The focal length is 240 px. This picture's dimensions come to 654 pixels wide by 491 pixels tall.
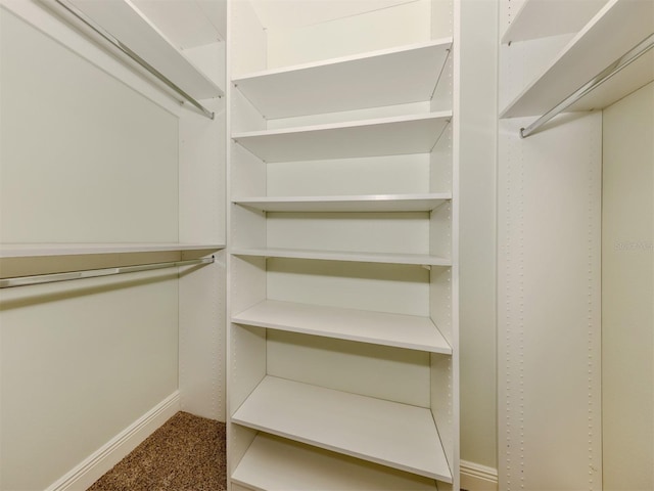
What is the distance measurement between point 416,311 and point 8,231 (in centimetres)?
163

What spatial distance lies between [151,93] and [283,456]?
202 cm

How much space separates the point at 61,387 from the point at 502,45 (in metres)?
2.40

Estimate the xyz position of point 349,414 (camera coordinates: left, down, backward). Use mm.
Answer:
(-109, 799, -1116)

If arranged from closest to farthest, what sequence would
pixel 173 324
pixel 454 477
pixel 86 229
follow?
pixel 454 477 → pixel 86 229 → pixel 173 324

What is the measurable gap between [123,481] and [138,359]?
1.67 feet

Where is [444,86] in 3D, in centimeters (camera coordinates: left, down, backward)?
(-47, -64, -95)

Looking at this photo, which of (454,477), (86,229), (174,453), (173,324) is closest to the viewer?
(454,477)

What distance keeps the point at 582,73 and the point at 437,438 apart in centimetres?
148

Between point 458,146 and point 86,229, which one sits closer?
point 458,146

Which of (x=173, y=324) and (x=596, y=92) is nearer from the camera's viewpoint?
(x=596, y=92)

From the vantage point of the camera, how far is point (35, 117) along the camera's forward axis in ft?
2.86

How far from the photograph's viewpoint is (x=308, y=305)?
1306 millimetres

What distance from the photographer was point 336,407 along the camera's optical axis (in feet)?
3.80

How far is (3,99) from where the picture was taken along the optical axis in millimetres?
792

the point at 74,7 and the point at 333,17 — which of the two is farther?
the point at 333,17

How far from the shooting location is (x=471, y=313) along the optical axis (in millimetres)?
1150

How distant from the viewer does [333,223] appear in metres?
1.28

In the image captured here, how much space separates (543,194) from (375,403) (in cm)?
127

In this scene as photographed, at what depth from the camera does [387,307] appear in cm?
122

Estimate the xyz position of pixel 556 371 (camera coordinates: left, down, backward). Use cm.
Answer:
(-101, 56, -104)

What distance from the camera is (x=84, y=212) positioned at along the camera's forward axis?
102cm

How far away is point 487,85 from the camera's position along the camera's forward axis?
1.12 metres
